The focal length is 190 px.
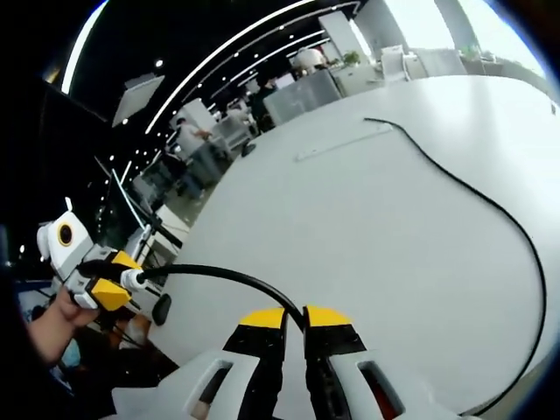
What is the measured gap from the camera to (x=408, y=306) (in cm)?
15.4

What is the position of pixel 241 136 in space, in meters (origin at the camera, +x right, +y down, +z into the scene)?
(-0.766, -1.308, 2.694)

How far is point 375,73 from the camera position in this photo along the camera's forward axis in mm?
2308

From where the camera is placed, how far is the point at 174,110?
13.813 feet

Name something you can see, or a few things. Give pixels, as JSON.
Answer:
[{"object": "cable", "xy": [228, 276]}, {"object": "gland", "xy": [132, 278]}]

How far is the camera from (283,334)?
7.4 cm

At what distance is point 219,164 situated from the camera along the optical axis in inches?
136.37

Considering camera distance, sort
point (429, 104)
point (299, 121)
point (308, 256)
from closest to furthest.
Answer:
1. point (308, 256)
2. point (429, 104)
3. point (299, 121)

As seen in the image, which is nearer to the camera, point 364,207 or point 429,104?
point 364,207

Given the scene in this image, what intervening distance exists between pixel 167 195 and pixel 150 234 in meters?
5.247

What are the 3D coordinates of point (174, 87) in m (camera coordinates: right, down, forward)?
(-2.939, -3.339, 3.188)

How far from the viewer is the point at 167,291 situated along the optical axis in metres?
0.448

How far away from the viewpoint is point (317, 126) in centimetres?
68.5

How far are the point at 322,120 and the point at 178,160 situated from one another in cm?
430.7

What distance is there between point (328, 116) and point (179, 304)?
86.7cm

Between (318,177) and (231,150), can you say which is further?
(231,150)

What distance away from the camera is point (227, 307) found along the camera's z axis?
29.4cm

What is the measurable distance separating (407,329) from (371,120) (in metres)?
0.575
